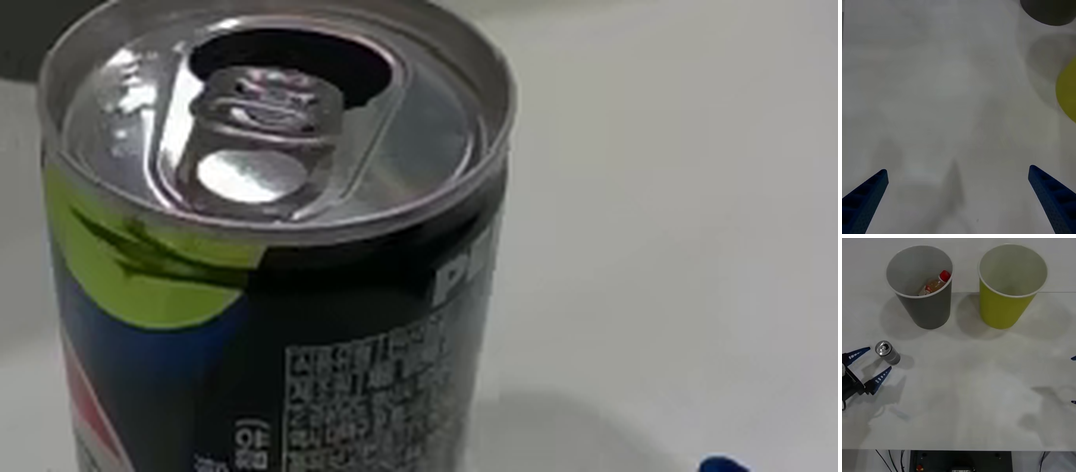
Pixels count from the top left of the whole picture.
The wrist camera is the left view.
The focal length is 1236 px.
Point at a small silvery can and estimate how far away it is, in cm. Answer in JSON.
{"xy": [278, 375], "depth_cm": 12.7}
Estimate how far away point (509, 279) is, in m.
0.266
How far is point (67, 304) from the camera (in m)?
0.140
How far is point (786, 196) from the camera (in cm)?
29.0
